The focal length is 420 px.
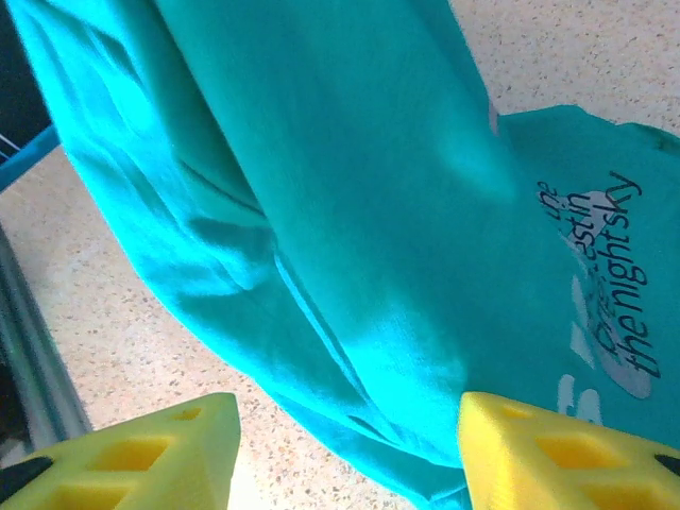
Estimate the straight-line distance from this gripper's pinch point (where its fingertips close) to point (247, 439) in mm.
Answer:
214

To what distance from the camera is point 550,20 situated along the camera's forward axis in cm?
37.5

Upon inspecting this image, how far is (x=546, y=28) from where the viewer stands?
1.219 ft

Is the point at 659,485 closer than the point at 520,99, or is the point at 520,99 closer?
the point at 659,485

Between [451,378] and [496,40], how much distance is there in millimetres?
384

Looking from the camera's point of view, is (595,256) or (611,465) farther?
(595,256)

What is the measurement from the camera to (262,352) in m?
0.148

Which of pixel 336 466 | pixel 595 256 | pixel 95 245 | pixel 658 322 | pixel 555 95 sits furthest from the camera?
pixel 95 245

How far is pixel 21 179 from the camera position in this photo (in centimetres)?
51.7

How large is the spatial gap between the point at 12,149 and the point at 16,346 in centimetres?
33.5

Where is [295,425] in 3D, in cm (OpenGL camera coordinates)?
(-3.0, -10.9, -27.2)

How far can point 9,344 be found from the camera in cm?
38.9

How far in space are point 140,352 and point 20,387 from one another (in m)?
0.125

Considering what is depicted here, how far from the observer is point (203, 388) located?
30.5 cm

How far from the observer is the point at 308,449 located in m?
0.262

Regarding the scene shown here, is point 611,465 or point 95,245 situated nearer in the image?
point 611,465

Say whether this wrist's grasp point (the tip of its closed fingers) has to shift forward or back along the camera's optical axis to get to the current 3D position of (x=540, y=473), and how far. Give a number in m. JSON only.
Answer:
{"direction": "back", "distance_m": 0.033}

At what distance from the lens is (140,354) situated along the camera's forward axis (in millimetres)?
336

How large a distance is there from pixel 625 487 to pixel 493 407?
2.5 cm

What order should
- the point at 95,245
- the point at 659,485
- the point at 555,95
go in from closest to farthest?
the point at 659,485
the point at 555,95
the point at 95,245

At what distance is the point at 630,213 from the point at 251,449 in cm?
27.5

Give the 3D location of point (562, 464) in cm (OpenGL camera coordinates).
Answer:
(3.9, -3.6, -7.3)

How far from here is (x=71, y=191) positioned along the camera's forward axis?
18.61 inches

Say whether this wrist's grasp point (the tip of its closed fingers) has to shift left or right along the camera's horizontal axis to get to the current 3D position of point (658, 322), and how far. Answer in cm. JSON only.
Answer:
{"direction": "right", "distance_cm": 16.0}

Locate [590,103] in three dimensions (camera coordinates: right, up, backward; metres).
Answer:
(0.194, 0.121, -0.321)

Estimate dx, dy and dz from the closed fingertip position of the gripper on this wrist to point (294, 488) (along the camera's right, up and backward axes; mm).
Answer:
(-30, -106, -161)

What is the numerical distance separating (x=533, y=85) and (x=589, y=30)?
0.247 feet
